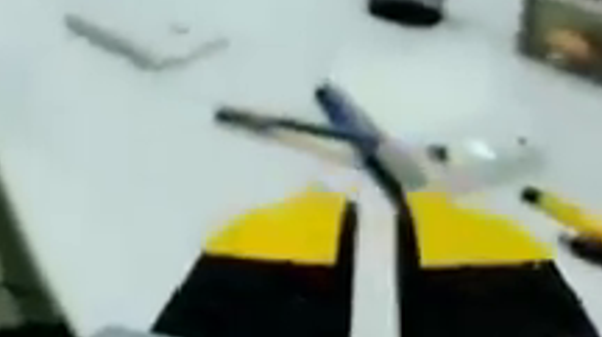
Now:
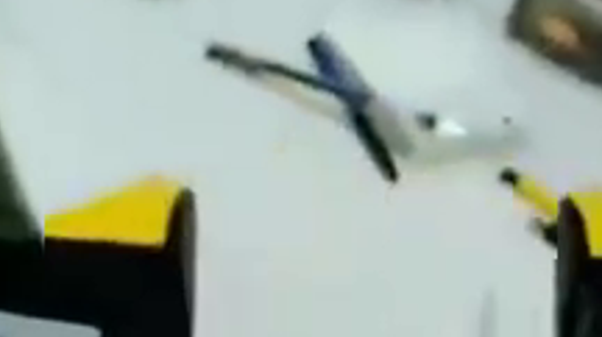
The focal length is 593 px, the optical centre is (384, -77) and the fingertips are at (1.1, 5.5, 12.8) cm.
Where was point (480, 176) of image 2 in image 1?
[502, 200]
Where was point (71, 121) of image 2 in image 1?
[85, 200]
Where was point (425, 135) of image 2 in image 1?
[438, 167]
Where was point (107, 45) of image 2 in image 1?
[116, 123]
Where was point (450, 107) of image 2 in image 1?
[462, 136]
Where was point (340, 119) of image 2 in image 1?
[353, 164]
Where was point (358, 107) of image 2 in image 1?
[369, 150]
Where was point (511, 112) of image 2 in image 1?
[526, 132]
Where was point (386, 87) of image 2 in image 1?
[395, 127]
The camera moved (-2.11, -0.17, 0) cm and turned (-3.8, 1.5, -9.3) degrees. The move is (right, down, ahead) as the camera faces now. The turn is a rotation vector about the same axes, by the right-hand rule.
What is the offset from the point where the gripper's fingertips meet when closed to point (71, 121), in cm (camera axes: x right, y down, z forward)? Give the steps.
In image 1: (85, 200)
Lens distortion: too large to triangulate
Estimated depth: about 23.9 cm
Right of the camera: about -14.7 cm
Down from the camera: about 9.3 cm
From the fingertips = (right, down, depth) - fingertips = (-14.7, 9.3, 23.9) - (1.1, 5.5, 12.8) = (-15.8, 3.8, 11.1) cm
Between the fingers? no
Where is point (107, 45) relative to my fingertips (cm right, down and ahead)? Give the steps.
In image 1: (116, 123)
Lens distortion: too large to triangulate
Estimated depth: about 31.1 cm
Right of the camera: about -16.0 cm
Down from the camera: about 7.1 cm
From the fingertips = (right, down, depth) - fingertips = (-16.0, 7.1, 31.1) - (1.1, 5.5, 12.8) = (-17.1, 1.6, 18.3) cm
Between the fingers? no
